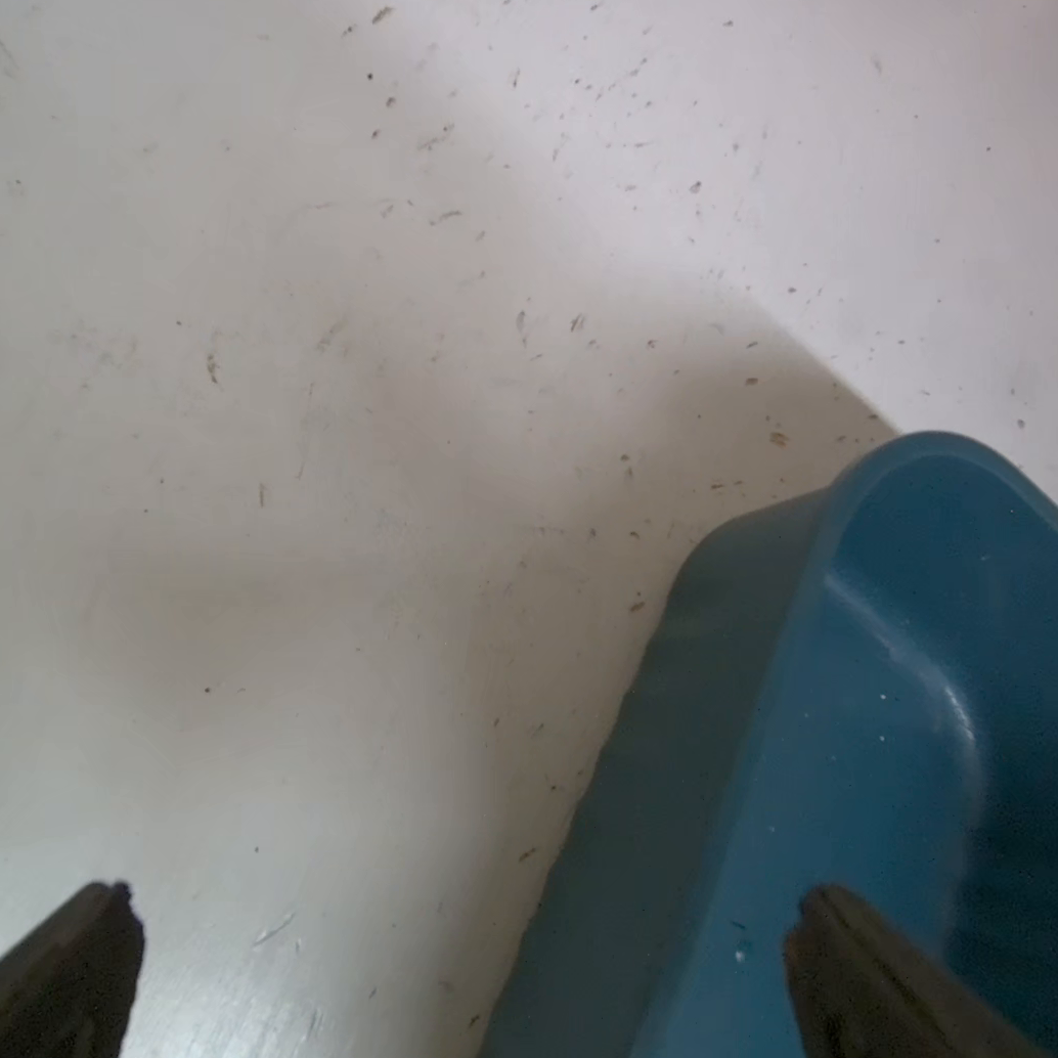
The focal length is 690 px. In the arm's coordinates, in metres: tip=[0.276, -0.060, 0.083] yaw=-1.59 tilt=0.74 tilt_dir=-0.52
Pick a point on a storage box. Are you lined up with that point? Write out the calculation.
Storage box: pixel (1029, 772)
Spot straight below the gripper: (343, 805)
Error right in the picture: about 0.223 m
Error up in the picture: about -0.004 m
Picture right, in the arm's axes = (cos(yaw), sin(yaw)) = (cos(-1.59), sin(-1.59)) = (-0.019, -1.000)
Picture up, in the arm's axes = (-sin(yaw), cos(yaw)) = (1.000, -0.019)
Move = error right * picture right + error up * picture up = 0.223 * (-0.019, -1.000) + (-0.004) * (1.000, -0.019) = (-0.008, -0.223) m
Target = tip + move = (0.276, -0.060) + (-0.008, -0.223) = (0.268, -0.283) m
Distance to move = sqrt((-0.008)^2 + (-0.223)^2) = 0.223 m
Lined up (within 0.02 m)? 0.223 >= 0.02, so no
